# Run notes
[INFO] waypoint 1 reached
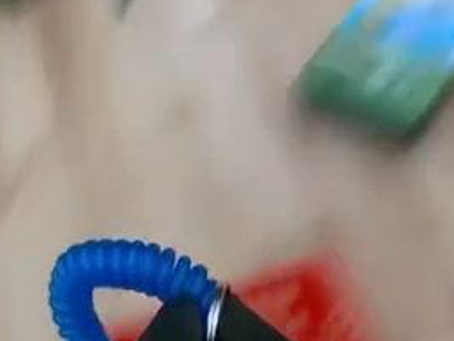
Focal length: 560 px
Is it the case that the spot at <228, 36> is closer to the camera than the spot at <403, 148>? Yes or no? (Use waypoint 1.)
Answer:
No.
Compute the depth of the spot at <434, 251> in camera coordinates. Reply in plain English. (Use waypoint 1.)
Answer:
I'd estimate 284 mm.
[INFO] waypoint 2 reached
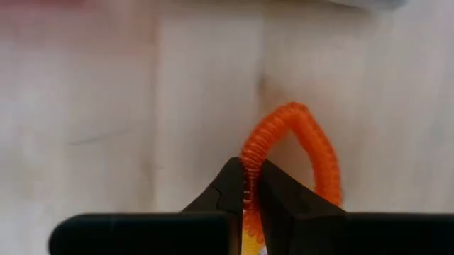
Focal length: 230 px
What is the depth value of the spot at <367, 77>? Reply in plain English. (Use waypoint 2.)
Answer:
About 97 mm.
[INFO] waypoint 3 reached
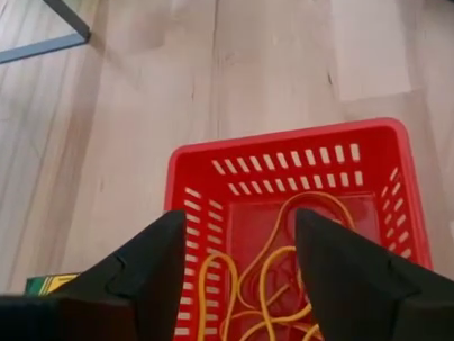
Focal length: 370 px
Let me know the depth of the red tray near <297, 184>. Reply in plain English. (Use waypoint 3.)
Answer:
About 206 mm.
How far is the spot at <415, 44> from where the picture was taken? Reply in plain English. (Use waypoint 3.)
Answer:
It's about 230 mm away.
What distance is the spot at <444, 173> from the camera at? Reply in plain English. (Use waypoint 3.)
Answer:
Roughly 197 mm.
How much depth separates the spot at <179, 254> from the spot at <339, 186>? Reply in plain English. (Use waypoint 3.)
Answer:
109 mm more distance.
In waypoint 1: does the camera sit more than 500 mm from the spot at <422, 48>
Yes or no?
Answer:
No.
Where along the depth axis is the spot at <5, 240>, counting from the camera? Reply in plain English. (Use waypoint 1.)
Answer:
About 342 mm from the camera.
